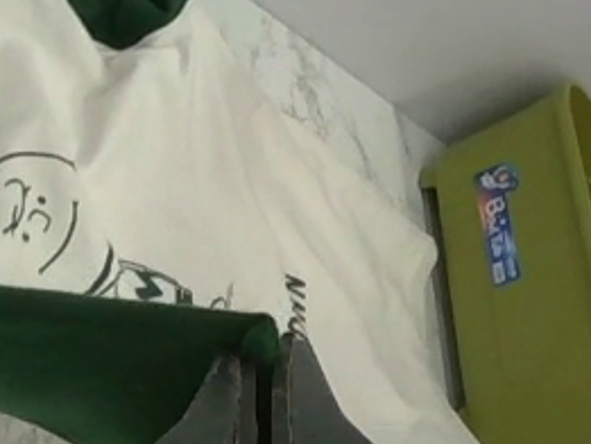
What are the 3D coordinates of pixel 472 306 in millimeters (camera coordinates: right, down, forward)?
(161, 78, 814)

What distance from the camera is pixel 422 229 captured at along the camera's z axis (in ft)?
2.899

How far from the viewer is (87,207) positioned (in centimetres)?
54.8

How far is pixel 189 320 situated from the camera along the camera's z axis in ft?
0.475

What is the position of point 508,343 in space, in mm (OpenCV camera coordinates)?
(185, 106, 774)

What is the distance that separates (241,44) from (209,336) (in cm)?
63.1

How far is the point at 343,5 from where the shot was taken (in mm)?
802

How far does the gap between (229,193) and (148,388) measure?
1.667ft

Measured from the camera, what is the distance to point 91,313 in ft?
0.502

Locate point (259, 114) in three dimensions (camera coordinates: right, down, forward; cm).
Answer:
(-3.0, -8.7, 72.3)

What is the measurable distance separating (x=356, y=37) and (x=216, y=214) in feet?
0.927

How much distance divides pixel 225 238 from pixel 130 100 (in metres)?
0.122

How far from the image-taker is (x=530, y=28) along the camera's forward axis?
843 millimetres

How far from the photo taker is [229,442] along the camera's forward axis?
0.096 metres

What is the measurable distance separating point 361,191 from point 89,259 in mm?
337

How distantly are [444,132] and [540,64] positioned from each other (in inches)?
5.40

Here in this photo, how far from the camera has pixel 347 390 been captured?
69.4 centimetres

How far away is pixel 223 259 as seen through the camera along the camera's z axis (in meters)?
0.634
